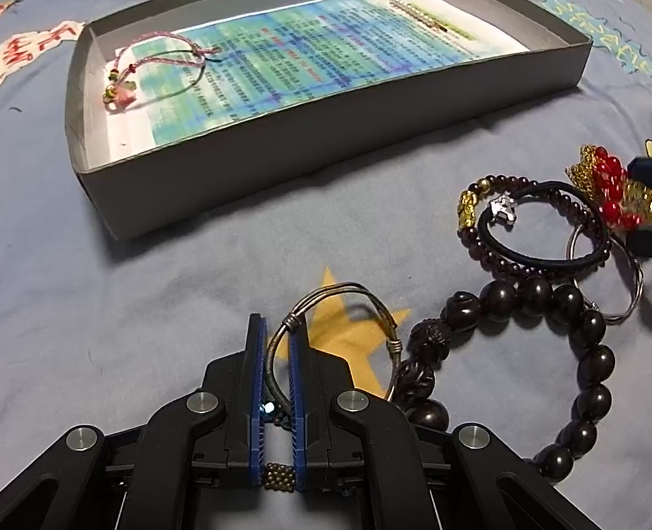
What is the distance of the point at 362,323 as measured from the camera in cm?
12.7

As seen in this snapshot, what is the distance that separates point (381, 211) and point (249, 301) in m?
0.06

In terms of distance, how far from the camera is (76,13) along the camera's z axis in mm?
289

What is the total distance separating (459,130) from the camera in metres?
0.17

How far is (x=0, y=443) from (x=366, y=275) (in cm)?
13.9

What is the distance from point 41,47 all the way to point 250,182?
299 mm

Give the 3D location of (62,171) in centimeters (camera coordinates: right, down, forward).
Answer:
(-13.1, -4.5, 15.9)

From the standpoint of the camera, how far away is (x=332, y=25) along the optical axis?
0.788 ft

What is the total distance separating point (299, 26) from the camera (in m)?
0.24

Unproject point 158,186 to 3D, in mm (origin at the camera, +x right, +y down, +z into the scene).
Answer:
(-57, -26, 122)

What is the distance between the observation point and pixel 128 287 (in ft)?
0.41

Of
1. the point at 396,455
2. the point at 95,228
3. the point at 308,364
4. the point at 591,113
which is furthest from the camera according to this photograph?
the point at 591,113

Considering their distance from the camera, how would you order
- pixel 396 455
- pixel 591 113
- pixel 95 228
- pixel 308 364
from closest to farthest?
1. pixel 396 455
2. pixel 308 364
3. pixel 95 228
4. pixel 591 113

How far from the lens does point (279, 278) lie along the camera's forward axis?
13.1 cm

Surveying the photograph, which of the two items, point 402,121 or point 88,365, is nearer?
point 88,365

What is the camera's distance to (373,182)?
0.15 m

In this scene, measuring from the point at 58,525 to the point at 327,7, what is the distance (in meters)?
0.33

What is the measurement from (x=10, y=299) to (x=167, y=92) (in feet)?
0.46

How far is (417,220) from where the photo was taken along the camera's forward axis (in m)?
0.15

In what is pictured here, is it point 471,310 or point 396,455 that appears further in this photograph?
point 471,310

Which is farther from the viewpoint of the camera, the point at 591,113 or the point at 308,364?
the point at 591,113

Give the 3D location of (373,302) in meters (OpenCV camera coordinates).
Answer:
(0.016, 0.012, 0.128)
